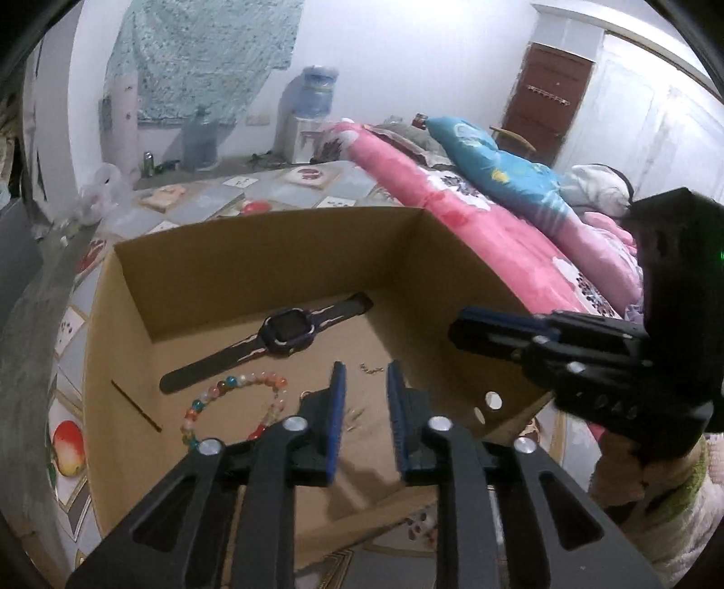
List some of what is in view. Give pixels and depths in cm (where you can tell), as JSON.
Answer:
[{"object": "open cardboard box", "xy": [272, 254], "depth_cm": 22.9}, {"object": "coloured bead bracelet", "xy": [235, 399]}, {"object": "pink floral blanket", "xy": [475, 227], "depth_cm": 45.8}, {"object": "dark purple watch", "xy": [285, 333], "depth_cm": 24.8}]

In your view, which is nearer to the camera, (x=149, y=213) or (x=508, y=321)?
(x=508, y=321)

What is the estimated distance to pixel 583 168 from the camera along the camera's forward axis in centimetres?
80.5

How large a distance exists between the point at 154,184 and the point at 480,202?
185.5 cm

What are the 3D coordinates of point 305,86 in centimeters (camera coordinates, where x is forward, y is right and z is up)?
(139.3, -37.7, 144.1)

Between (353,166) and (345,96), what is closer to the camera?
(353,166)

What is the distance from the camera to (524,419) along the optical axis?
0.151m

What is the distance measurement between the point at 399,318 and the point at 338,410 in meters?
0.228

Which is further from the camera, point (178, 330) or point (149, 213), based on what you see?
point (149, 213)

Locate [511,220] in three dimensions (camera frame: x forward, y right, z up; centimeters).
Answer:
(56.3, 34.7, 19.7)

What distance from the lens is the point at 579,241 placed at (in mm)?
506

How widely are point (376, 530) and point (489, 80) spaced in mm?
3062

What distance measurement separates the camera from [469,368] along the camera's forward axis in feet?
0.863

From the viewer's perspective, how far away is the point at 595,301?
428mm

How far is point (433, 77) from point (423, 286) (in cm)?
234.4

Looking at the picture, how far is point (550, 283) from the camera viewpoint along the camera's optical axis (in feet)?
1.313

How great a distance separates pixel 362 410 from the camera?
0.747 ft

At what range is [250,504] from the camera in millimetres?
47
